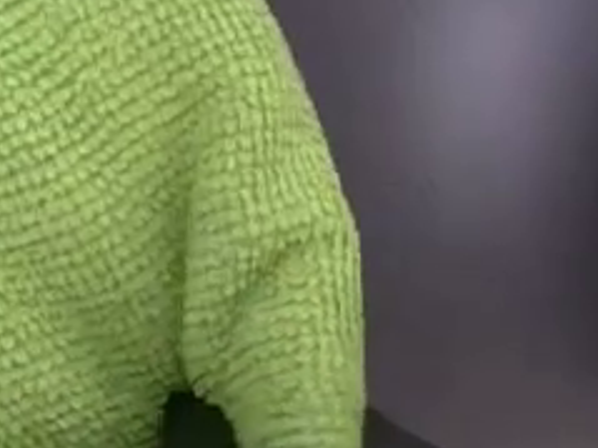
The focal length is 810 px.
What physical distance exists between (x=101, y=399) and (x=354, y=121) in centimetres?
7.4

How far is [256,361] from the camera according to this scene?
0.303 ft

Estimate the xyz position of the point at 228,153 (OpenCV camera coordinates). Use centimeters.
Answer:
(-0.9, -0.9, 10.2)

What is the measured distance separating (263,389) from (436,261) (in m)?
0.071

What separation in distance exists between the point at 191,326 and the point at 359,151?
65 mm

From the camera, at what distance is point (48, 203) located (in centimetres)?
10.3

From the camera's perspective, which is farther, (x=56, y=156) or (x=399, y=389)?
(x=399, y=389)

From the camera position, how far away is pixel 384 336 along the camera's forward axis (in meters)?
0.142

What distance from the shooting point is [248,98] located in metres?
0.104

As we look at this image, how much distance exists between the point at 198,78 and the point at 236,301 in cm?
3.0

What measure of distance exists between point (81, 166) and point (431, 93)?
8.5 centimetres

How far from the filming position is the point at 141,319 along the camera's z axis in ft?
0.345

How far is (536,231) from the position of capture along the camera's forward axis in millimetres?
169

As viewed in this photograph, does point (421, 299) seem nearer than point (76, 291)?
No

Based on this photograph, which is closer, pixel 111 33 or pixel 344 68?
pixel 111 33

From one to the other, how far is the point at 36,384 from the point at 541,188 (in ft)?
0.374

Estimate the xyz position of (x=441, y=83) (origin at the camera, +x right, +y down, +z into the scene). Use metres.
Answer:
(0.028, -0.027, 0.169)

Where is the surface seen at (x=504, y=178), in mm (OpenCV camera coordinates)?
(40, -9, 170)

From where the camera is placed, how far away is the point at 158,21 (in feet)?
0.346

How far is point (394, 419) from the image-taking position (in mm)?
138

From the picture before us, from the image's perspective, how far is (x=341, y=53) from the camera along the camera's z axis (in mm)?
159
